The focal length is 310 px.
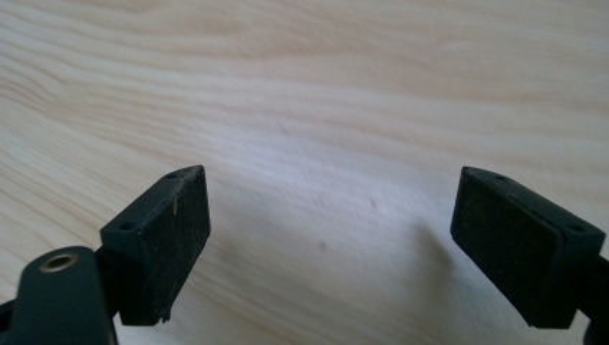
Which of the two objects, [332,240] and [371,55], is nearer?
[332,240]

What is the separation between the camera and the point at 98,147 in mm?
129

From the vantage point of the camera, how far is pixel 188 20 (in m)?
0.163

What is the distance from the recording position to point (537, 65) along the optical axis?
0.469ft

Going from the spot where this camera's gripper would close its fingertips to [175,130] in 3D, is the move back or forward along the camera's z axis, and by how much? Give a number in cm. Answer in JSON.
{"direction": "forward", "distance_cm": 2.0}

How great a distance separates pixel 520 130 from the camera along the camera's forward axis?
12.7 centimetres

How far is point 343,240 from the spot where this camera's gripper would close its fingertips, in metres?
0.018

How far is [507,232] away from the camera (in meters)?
0.071

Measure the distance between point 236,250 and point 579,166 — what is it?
0.439 feet

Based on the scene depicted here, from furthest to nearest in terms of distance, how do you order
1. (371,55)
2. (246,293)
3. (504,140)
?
(371,55) > (504,140) > (246,293)

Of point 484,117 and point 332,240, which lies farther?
point 484,117

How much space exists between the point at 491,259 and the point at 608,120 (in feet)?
0.343

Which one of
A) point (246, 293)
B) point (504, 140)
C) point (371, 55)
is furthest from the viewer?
point (371, 55)

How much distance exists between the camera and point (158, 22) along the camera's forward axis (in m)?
0.163

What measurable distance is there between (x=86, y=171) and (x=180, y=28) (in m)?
0.086

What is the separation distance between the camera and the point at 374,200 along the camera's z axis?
116mm

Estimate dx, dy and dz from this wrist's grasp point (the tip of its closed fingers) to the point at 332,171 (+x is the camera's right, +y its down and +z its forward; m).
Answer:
(0.002, -0.007, 0.009)

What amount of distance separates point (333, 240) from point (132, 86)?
4.53 inches

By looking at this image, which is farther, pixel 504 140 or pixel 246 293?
pixel 504 140

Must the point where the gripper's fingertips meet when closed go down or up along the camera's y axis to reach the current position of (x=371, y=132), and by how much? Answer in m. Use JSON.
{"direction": "up", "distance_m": 0.023}

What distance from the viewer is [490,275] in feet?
0.254

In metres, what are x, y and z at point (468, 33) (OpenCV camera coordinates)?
(0.082, -0.069, 0.154)

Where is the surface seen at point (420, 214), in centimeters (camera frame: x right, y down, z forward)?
(4.2, 1.5, 11.3)

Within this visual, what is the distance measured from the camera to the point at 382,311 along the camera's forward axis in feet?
0.324

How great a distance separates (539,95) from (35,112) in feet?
0.731

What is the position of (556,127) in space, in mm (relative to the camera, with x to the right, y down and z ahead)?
(104, -19, 128)

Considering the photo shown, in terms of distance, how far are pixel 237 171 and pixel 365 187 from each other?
1.96 inches
